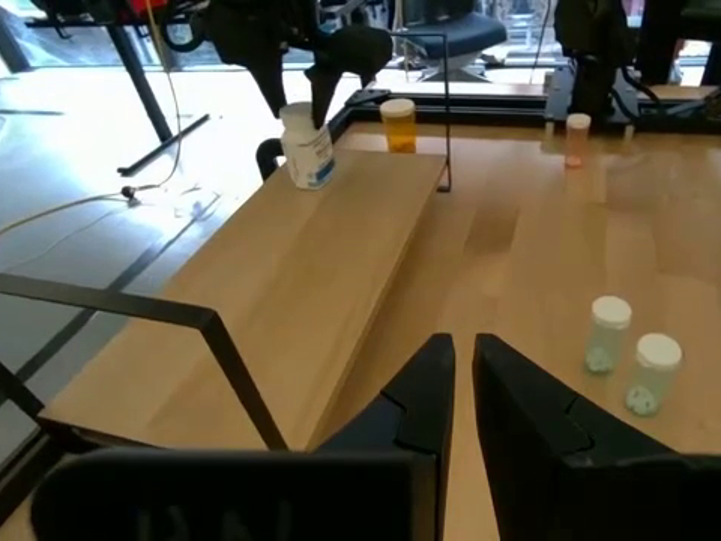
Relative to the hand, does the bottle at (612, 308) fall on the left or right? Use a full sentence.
Aligning the TCP with the bottle at (612, 308) requires a shift to the right.
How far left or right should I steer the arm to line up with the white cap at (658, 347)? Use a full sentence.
The lateral offset of the white cap at (658, 347) from the gripper fingertips is 14.3 cm right.
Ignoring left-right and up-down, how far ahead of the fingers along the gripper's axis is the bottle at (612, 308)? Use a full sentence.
Along the tool axis, the bottle at (612, 308) sits beyond the tool tip by 21.6 cm.
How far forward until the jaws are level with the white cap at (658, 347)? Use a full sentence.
Counting only the direction the gripper points, the white cap at (658, 347) is ahead of the jaw tips by 18.2 cm.
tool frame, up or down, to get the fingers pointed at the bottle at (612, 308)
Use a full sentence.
In the tool frame, pointing straight at the bottle at (612, 308) requires the gripper to move down.
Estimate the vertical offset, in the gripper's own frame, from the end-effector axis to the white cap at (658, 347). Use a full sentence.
The up/down offset of the white cap at (658, 347) from the tool axis, in the end effector's frame, is 9.5 cm down.
